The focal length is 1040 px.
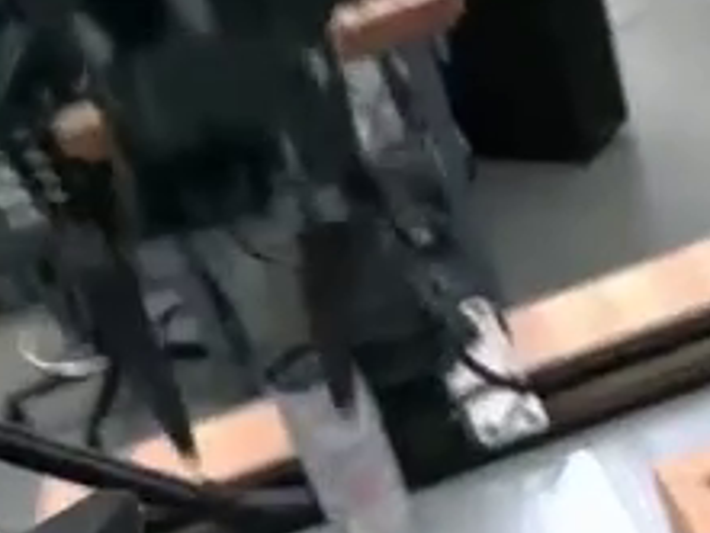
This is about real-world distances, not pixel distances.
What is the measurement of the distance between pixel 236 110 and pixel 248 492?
17.46 inches

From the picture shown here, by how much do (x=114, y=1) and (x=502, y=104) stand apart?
1900mm

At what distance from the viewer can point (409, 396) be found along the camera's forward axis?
772 millimetres

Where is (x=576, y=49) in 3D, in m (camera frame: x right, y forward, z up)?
(0.443, 2.138, 0.428)

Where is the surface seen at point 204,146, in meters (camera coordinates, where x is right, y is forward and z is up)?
(-0.058, 0.410, 0.045)

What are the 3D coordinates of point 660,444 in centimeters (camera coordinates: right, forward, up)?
(22.0, 74.4, -12.9)

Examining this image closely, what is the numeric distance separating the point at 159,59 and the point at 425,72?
1.397 m

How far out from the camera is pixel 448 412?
784 mm

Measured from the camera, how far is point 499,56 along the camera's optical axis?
2184 mm

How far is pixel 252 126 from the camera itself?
40.8 centimetres

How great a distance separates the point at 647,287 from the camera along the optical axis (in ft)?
3.041

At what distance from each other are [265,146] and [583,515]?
0.413 m

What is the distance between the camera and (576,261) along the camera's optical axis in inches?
75.33

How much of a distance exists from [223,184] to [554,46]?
1.788m

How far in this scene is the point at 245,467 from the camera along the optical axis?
79.7 centimetres

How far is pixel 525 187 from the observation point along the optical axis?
2.215 m

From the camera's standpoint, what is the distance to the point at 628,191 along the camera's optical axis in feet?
6.778
